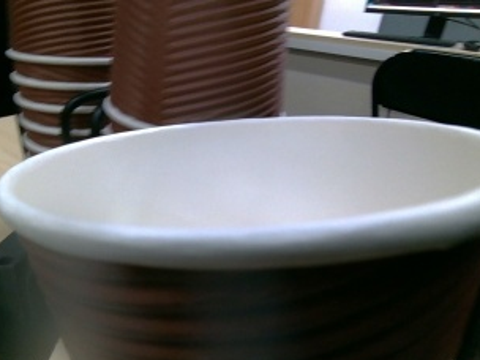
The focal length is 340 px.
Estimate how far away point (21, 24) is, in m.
0.20
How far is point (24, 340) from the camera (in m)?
0.07
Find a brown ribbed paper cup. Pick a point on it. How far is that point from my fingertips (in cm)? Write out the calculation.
Where the fingertips would meet: pixel (228, 209), depth ≈ 11.2 cm
Brown ribbed paper cup: pixel (201, 49), depth ≈ 12.7 cm
Ahead = object depth - fingertip depth = 12.7 - 11.2 = 1.5 cm
Right of the fingertips ≈ -0.9 cm
Down from the fingertips ≈ -5.8 cm
Distance = sqrt(ahead^2 + right^2 + down^2) = sqrt(1.5^2 + (-0.9)^2 + (-5.8)^2) = 6.1 cm
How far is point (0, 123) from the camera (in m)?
0.50
